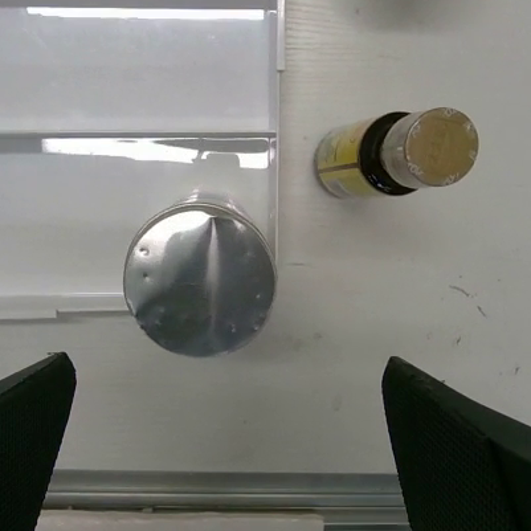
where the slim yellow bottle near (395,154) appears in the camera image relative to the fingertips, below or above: above
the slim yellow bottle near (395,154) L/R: right
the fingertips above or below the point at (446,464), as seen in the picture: above
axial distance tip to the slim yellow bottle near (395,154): 0.088m
